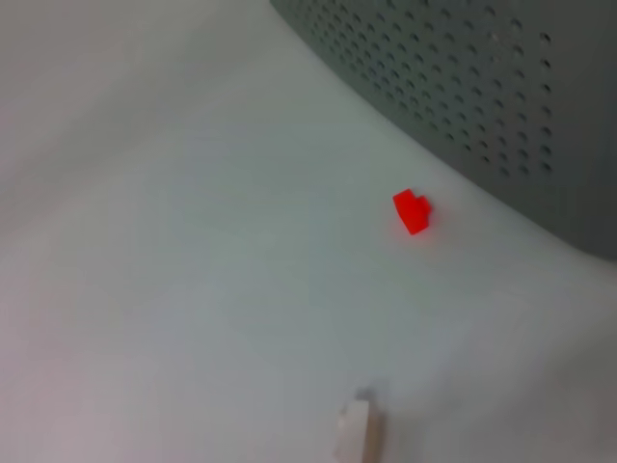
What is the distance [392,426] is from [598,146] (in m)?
0.139

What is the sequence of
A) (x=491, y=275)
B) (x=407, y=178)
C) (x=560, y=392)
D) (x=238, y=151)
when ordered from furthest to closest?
(x=238, y=151)
(x=407, y=178)
(x=491, y=275)
(x=560, y=392)

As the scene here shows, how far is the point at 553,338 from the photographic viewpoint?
0.800 ft

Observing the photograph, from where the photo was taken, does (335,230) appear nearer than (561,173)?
No

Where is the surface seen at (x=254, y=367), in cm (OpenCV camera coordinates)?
(-2.9, 6.5, 28.4)

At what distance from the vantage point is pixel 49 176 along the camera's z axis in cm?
40.6

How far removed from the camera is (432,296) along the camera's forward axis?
0.270m

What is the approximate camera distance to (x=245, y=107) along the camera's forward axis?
372mm

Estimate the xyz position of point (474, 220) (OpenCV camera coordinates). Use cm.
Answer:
(7.7, -0.7, 28.1)

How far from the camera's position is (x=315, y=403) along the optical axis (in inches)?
10.42

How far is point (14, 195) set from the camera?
0.408 metres

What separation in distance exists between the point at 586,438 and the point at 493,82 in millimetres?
137

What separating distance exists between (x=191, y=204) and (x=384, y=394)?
6.49 inches

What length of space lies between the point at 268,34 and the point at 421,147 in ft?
0.501

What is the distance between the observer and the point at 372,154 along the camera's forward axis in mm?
320

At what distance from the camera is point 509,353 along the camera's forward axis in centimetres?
24.7

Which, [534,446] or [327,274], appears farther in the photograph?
[327,274]

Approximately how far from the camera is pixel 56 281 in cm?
35.6

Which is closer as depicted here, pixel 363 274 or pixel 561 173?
pixel 561 173

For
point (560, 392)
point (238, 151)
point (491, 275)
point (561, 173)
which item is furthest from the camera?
point (238, 151)

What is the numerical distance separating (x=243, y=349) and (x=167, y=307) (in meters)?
0.056

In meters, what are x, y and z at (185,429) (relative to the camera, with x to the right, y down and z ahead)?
(-0.062, 0.093, 0.280)

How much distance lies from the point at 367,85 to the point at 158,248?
0.151 meters
